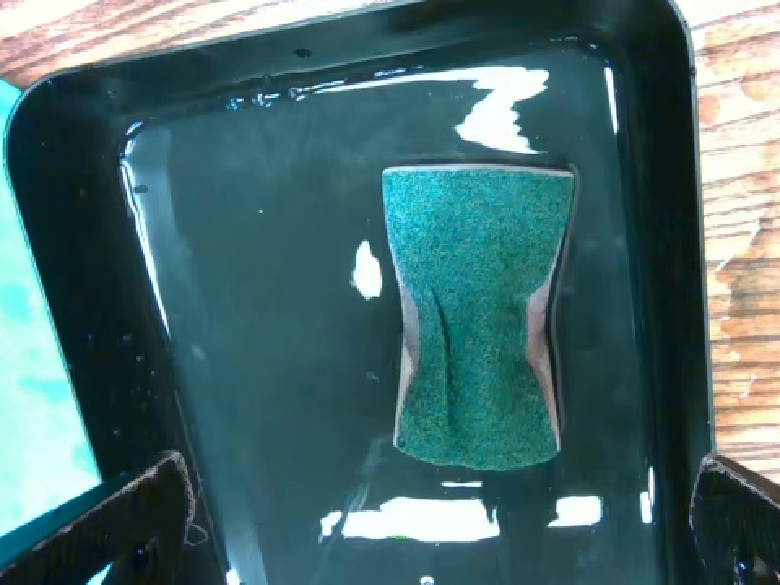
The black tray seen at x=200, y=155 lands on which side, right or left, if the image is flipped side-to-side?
Right.
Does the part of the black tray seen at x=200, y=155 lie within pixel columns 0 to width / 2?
Yes.
